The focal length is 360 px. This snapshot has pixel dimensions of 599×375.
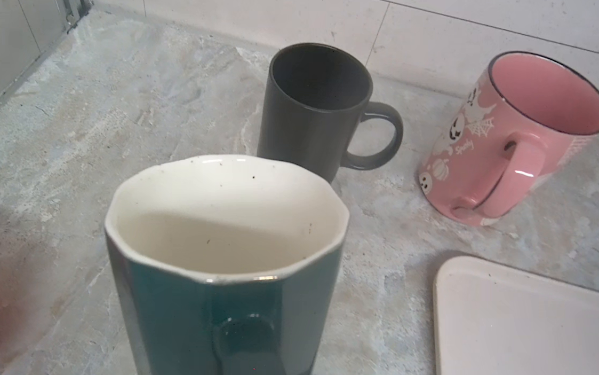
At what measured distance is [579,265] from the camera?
34.4 centimetres

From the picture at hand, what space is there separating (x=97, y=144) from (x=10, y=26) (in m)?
0.175

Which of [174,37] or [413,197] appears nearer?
[413,197]

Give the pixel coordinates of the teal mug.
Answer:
(223, 302)

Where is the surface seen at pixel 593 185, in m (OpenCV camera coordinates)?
(0.303, -0.002, 0.410)

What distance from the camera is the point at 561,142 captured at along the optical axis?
262mm

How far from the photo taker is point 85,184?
286 millimetres

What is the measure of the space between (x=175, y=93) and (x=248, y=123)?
0.280ft

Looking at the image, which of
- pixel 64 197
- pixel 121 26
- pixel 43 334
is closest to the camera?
pixel 43 334

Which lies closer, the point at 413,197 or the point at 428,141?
the point at 413,197

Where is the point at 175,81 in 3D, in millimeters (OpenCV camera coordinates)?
(-137, -107, 378)

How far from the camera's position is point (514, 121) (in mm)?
267

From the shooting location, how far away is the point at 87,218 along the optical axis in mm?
269

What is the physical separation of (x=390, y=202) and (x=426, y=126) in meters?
0.123

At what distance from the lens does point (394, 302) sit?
28.5 centimetres

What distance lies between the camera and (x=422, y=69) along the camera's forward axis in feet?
1.585

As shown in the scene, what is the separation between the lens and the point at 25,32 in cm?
36.7

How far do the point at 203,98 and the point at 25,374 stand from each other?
0.267 meters
